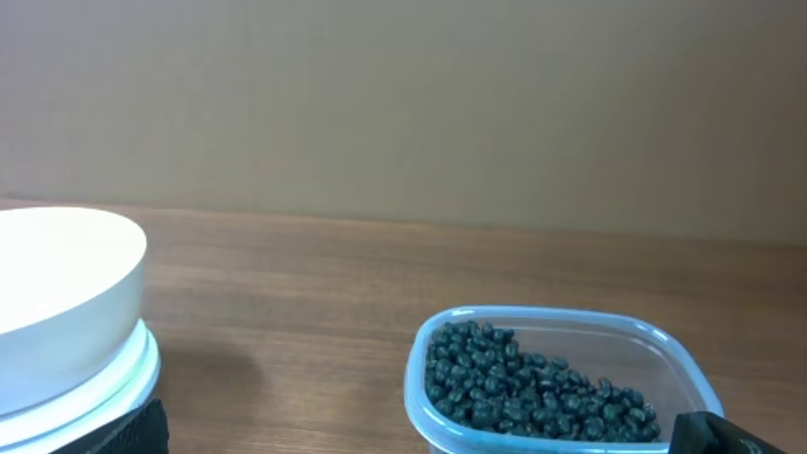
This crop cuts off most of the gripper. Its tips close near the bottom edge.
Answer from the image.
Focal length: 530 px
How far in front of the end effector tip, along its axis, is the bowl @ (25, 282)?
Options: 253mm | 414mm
253mm
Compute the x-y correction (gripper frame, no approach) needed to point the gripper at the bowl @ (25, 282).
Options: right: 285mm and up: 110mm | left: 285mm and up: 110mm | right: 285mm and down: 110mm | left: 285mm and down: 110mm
left: 285mm and down: 110mm
